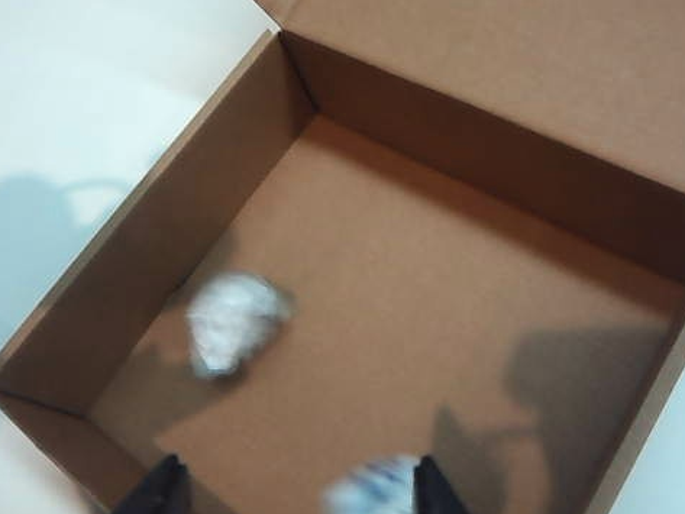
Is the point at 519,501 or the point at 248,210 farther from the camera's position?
the point at 248,210

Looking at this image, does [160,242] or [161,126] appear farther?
[161,126]

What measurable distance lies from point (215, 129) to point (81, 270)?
0.080 meters

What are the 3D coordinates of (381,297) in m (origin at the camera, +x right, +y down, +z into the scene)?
(0.017, 0.018, 0.290)

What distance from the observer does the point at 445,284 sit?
28.5cm

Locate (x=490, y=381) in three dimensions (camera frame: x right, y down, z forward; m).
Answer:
(0.059, 0.050, 0.264)

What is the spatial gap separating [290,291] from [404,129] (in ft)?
0.296

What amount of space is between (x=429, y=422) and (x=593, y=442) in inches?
2.42

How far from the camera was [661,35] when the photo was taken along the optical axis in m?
0.230

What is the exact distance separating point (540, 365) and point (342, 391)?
8.2cm

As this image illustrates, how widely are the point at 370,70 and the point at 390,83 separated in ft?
0.034

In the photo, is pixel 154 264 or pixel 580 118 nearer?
pixel 580 118

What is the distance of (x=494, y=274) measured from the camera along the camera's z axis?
0.920 ft

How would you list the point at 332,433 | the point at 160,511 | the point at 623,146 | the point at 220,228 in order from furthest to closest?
the point at 220,228
the point at 332,433
the point at 623,146
the point at 160,511

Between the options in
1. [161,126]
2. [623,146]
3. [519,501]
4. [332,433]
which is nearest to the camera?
[623,146]

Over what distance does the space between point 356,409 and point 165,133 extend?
187 mm

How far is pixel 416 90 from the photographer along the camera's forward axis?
0.859ft

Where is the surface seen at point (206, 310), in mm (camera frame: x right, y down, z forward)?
(-58, 23, 283)

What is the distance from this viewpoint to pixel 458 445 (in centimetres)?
25.8

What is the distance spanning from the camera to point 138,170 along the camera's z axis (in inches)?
14.01

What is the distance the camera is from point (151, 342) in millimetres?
312

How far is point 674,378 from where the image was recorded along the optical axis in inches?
7.61

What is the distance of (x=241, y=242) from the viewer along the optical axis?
32.1cm
